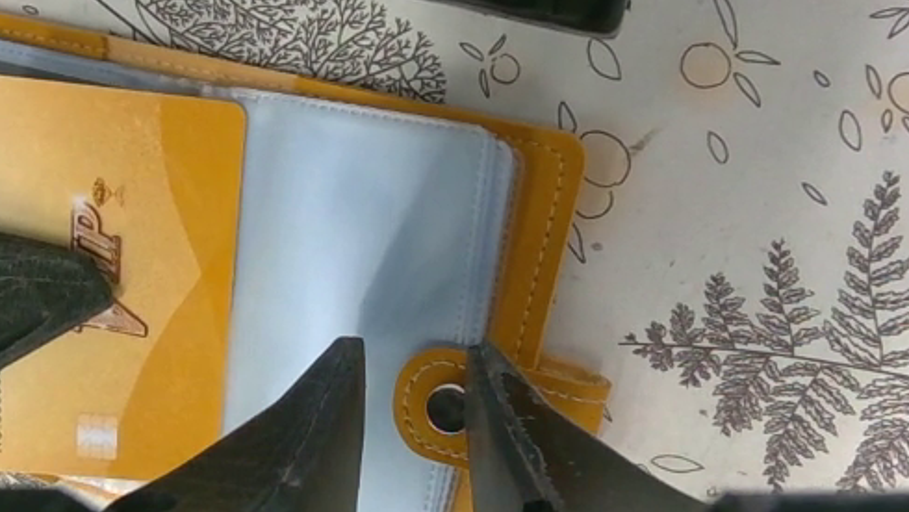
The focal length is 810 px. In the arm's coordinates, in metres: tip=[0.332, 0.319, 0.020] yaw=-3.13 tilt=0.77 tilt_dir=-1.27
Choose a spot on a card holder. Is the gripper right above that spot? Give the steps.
Card holder: pixel (550, 154)
Spot straight below the gripper: (418, 354)
Offset right in the image ≈ 0.023 m
Offset up in the image ≈ 0.037 m
Image right, in the arm's axes = (cos(yaw), sin(yaw)) = (cos(-3.13), sin(-3.13)) = (-1.000, -0.012)
Image up, in the arm's axes = (-sin(yaw), cos(yaw)) = (0.012, -1.000)
Move = offset right × image right + offset up × image up = 0.023 × (-1.000, -0.012) + 0.037 × (0.012, -1.000) = (-0.023, -0.037) m
Target = tip + move = (0.332, 0.319) + (-0.023, -0.037) = (0.309, 0.282) m
Distance to move = √((-0.023)² + (-0.037)²) = 0.044 m
Lined up (within 0.02 m)? 0.044 ≥ 0.02, so no
